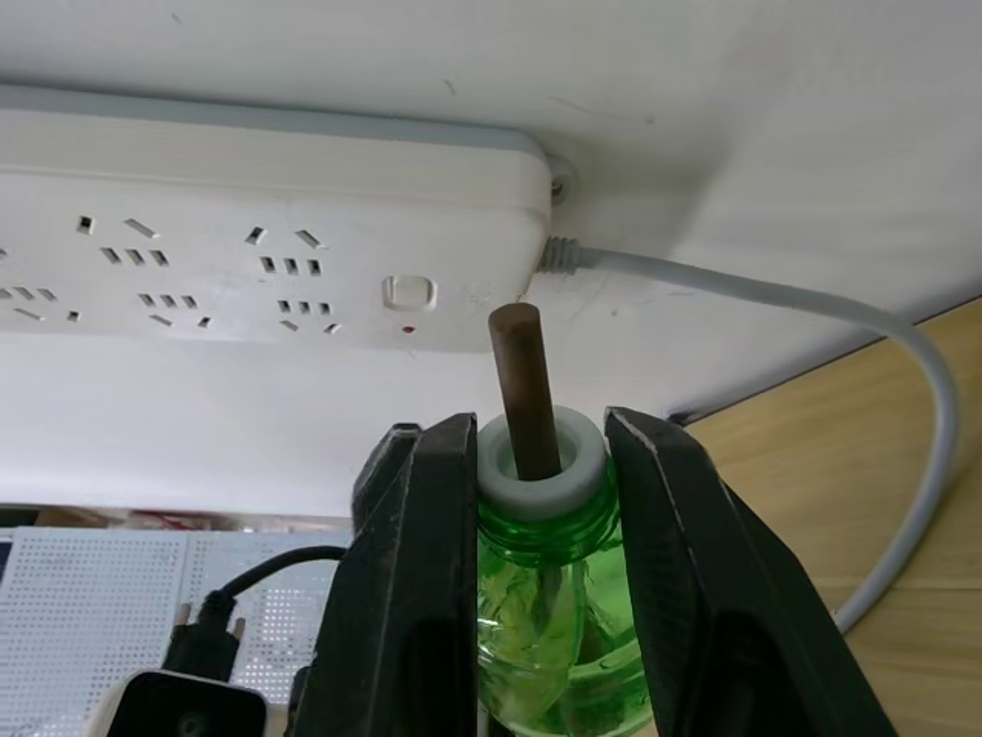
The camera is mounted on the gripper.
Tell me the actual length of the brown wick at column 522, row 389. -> 2.7 cm
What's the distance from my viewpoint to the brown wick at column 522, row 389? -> 8.6 cm
